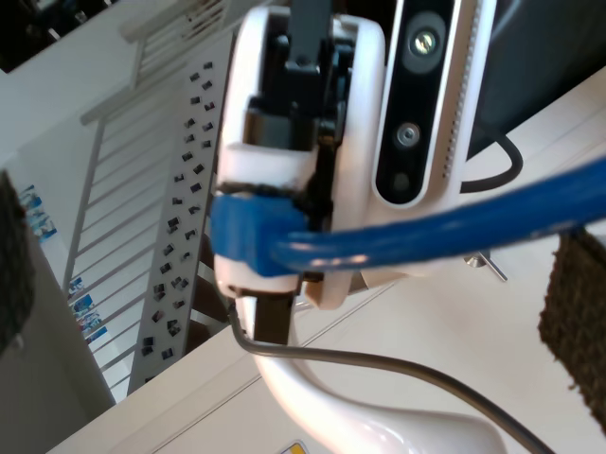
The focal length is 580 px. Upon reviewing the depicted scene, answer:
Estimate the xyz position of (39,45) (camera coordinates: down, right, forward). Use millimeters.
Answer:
(-138, -209, 448)

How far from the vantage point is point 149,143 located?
165.31 inches

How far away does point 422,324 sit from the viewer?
1.531 metres

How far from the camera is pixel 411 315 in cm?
153.8

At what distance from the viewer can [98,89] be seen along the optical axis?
3.943 metres

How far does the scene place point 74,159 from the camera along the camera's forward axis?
414.3cm

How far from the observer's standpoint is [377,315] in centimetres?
154.8

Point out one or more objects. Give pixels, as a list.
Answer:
- cable [427,233]

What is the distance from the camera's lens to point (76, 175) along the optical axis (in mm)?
4151

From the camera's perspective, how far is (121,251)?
3.825m
